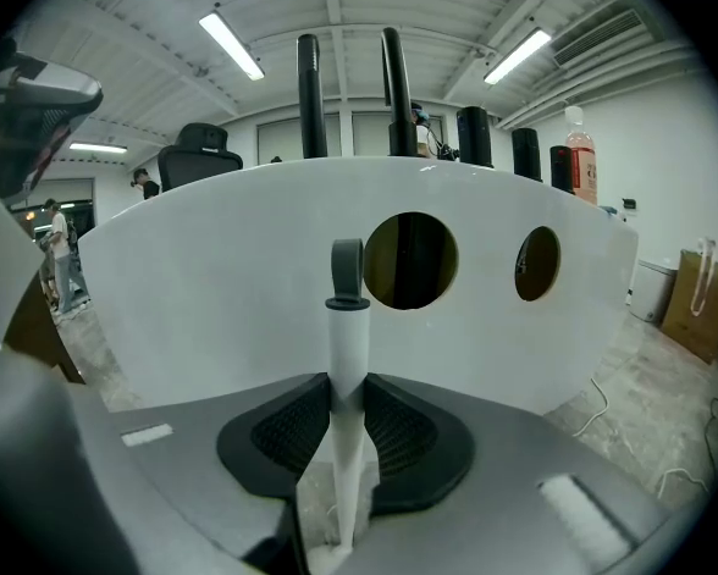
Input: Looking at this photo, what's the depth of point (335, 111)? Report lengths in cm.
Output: The depth is 231.0 centimetres.
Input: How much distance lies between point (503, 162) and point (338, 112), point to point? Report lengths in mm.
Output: Best guess: 3035 millimetres.
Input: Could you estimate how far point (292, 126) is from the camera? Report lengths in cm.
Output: I'd say 243.3 centimetres.
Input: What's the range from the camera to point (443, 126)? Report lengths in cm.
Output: Somewhere near 238.5 centimetres.
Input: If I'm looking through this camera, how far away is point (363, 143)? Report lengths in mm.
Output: It's 2582 millimetres away.
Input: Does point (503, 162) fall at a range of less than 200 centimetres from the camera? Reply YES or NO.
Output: NO.
